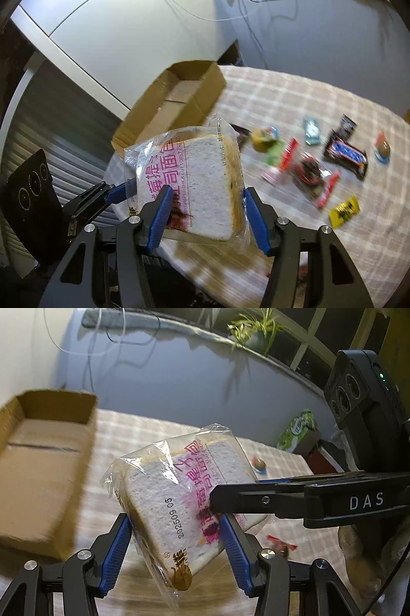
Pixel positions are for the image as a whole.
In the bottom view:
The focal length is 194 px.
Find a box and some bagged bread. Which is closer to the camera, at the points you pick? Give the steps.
Box: pixel (20, 466), depth ≈ 21.7 cm
Bagged bread: pixel (180, 497), depth ≈ 11.4 cm
Comparison: 11.4 < 21.7
Answer: bagged bread
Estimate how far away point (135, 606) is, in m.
0.156
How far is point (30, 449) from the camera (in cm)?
24.3
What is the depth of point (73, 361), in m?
0.620
